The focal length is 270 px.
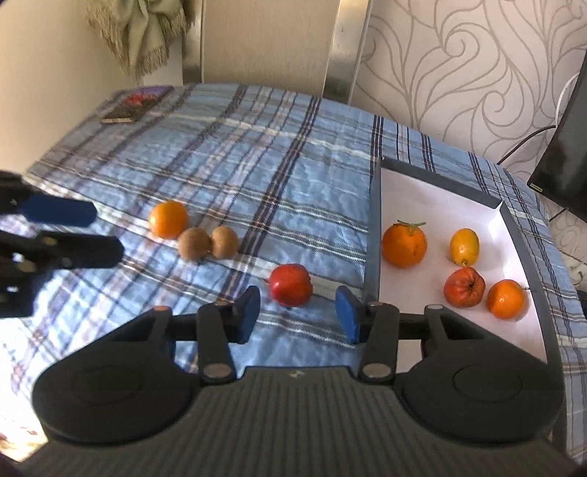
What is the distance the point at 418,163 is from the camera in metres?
0.36

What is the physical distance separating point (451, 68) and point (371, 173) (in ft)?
1.16

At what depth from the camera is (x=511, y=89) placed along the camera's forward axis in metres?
0.39

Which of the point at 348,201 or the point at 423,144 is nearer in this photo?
the point at 348,201

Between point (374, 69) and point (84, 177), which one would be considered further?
point (374, 69)

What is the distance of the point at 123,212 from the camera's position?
224 millimetres

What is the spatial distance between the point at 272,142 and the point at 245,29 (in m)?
0.32

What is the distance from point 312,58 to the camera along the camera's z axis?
454 millimetres

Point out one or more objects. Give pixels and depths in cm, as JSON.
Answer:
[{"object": "red apple", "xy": [291, 284], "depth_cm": 17.0}, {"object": "box", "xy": [440, 180], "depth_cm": 27.0}]

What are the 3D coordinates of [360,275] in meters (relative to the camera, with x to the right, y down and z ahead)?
(0.050, 0.039, 0.212)

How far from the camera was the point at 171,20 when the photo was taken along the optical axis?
40.3 centimetres

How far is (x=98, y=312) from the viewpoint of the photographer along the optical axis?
0.480 ft

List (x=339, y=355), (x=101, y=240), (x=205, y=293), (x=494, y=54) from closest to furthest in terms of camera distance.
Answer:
(x=101, y=240) < (x=339, y=355) < (x=205, y=293) < (x=494, y=54)

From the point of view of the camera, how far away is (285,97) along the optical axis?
0.41 meters

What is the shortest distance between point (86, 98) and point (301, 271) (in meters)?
0.59

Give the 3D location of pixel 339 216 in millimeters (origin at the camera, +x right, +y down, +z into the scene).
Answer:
(39, -10, 255)

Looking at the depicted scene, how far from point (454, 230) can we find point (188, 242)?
0.26 metres

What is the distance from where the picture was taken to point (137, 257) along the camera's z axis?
0.633 feet
